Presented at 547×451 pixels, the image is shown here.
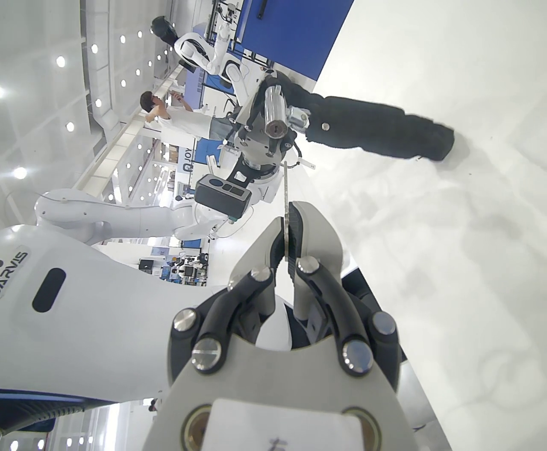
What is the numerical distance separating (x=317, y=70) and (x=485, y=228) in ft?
3.814

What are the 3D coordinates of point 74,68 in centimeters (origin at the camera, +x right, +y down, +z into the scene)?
(-374.3, -276.6, 349.7)

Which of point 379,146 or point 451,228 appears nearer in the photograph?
point 379,146

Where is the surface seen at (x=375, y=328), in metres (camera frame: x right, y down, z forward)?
(0.033, 0.037, 0.067)

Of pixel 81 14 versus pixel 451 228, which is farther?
pixel 81 14

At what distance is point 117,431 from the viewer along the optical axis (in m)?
2.704

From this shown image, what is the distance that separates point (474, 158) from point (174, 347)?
1.160 feet

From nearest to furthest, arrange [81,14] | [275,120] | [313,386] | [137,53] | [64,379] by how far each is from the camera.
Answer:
1. [313,386]
2. [275,120]
3. [64,379]
4. [81,14]
5. [137,53]

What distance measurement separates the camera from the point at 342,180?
17.75 inches

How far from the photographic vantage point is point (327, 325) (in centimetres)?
7.1

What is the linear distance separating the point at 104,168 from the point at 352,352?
6.171 m

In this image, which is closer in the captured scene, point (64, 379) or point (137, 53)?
point (64, 379)

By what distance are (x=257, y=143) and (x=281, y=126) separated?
0.114m

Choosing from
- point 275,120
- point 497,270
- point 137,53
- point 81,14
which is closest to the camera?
point 275,120

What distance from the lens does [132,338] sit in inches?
12.74

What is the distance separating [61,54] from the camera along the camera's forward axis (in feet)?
10.294

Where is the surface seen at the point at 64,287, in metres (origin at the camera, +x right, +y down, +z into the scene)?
(-0.315, 0.106, 0.288)

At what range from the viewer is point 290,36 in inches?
37.29

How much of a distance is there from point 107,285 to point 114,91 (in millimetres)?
6392

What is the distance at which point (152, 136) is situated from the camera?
5535 millimetres

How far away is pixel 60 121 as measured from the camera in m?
3.525

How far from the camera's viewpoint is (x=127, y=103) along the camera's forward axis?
5190 mm

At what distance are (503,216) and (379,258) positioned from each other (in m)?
0.165
